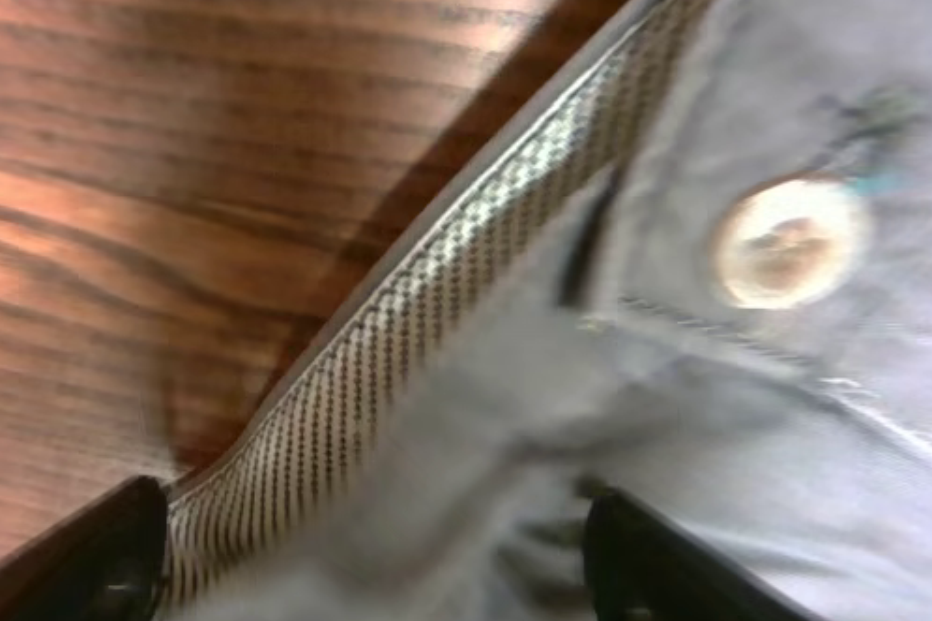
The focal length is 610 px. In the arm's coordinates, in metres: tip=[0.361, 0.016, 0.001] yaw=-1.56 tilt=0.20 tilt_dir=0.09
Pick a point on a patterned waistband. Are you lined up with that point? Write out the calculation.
Patterned waistband: at (416, 332)
Going straight down, the gripper lands at: (375, 511)
Error right in the image ≈ 0.005 m
Error up in the image ≈ 0.032 m
Image right, in the arm's axes = (cos(yaw), sin(yaw)) = (cos(-1.56), sin(-1.56)) = (0.011, -1.000)
Image up, in the arm's axes = (-sin(yaw), cos(yaw)) = (1.000, 0.011)
Move = error right * image right + error up * image up = 0.005 * (0.011, -1.000) + 0.032 * (1.000, 0.011) = (0.032, -0.005) m
New position = tip + move = (0.361, 0.016) + (0.032, -0.005) = (0.393, 0.011) m
Length of the move = sqrt(0.032^2 + (-0.005)^2) = 0.032 m
Lined up (within 0.02 m)? 0.032 >= 0.02, so no
